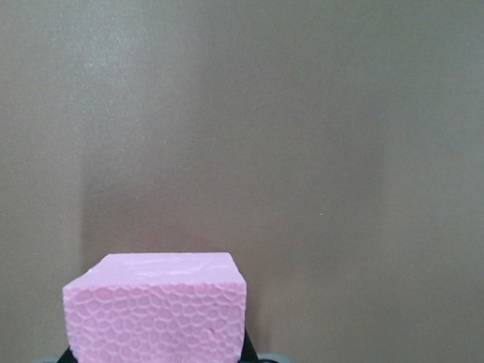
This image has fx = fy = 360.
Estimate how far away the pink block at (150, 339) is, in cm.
11.7
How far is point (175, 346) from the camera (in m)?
0.118
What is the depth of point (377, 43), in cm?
17.9
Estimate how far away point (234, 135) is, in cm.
18.1
